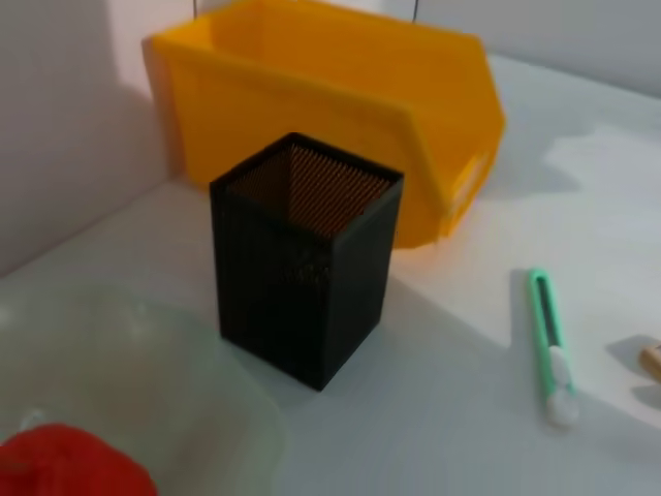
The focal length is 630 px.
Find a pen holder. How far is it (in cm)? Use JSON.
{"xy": [303, 259], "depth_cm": 29.5}
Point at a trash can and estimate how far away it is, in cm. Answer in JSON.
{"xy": [341, 103], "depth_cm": 38.0}
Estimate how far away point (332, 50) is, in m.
0.505
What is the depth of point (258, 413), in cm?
33.1
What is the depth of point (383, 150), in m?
0.387
